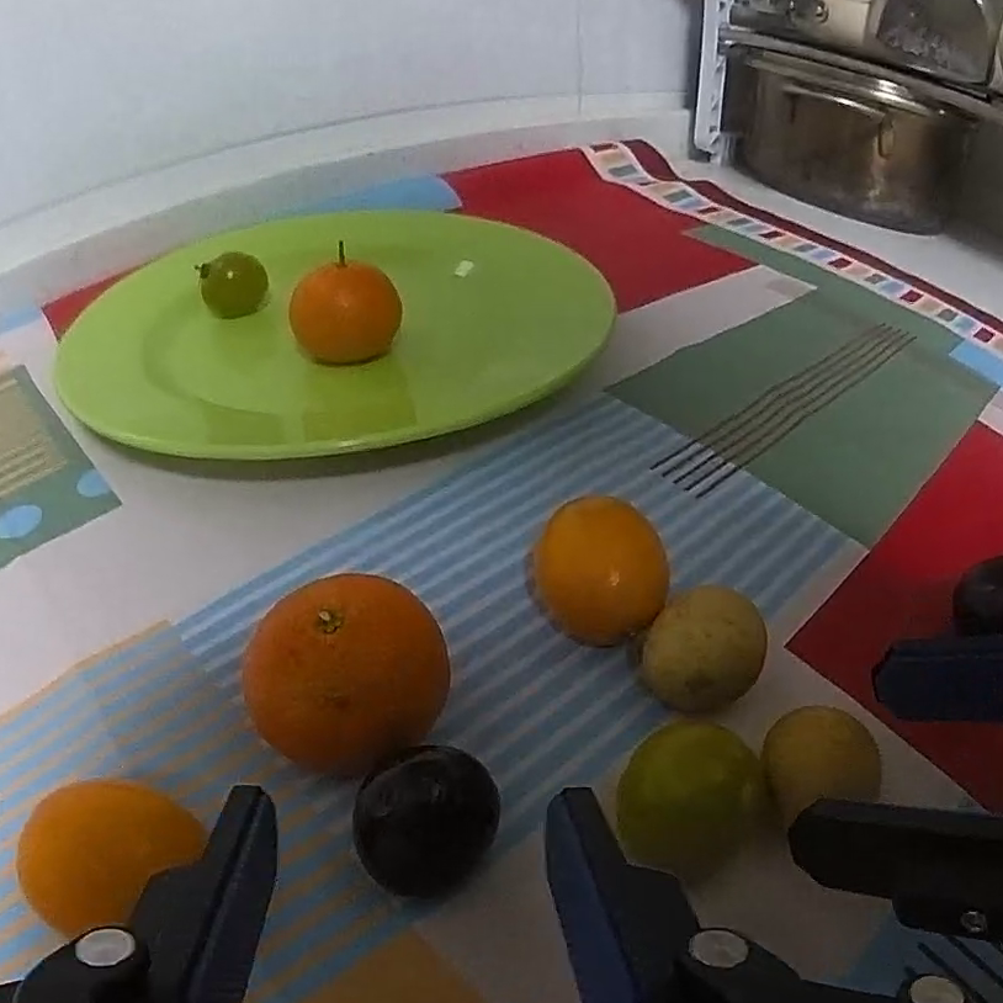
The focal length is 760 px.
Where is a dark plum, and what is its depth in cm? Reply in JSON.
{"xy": [426, 820], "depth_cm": 12.4}
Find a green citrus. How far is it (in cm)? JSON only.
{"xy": [691, 801], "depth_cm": 12.3}
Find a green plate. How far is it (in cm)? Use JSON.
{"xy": [494, 333], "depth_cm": 26.9}
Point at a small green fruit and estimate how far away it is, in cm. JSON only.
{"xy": [232, 284], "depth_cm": 28.4}
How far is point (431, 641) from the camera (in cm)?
14.6
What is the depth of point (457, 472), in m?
0.222
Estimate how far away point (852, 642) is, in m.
0.169
